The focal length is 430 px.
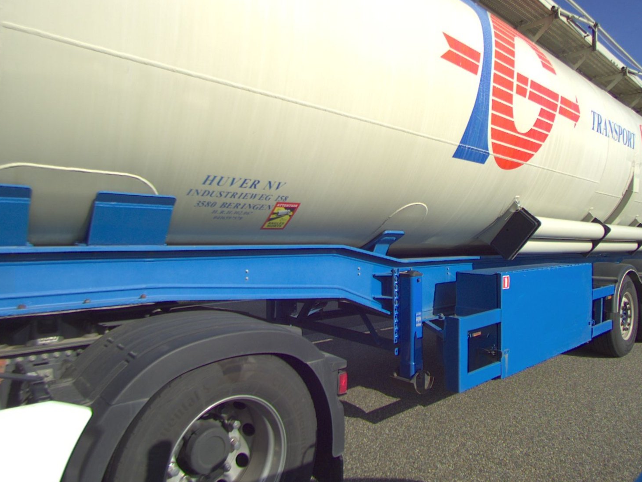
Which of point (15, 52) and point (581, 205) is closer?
point (15, 52)

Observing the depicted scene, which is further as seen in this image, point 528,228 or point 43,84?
point 528,228

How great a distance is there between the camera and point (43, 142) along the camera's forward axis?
1.65 m

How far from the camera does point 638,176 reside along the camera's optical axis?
5614mm

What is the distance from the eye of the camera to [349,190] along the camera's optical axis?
2713 millimetres

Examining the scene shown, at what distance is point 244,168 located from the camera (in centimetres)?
221

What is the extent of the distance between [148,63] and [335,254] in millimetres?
1736

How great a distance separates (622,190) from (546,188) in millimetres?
2108

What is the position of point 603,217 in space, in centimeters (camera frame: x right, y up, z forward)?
(336, 27, 514)

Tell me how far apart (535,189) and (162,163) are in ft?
11.4

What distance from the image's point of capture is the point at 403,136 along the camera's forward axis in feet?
8.94

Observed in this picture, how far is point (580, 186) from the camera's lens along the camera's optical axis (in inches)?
182

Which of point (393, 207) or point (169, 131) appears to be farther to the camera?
point (393, 207)

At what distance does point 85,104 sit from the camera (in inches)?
64.8

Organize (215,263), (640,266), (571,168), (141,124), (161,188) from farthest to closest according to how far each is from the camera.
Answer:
(640,266) > (571,168) > (215,263) > (161,188) > (141,124)

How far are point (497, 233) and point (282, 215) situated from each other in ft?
8.20

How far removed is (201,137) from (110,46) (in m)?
0.50

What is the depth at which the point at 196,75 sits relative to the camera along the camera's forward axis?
1.85 metres

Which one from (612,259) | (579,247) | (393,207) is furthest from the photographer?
(612,259)

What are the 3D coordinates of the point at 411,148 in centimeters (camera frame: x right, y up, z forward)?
(59, 58, 282)

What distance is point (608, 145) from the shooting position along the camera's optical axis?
4.76m

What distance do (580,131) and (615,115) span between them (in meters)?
1.08

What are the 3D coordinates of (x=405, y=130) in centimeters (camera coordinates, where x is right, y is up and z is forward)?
(53, 67, 271)
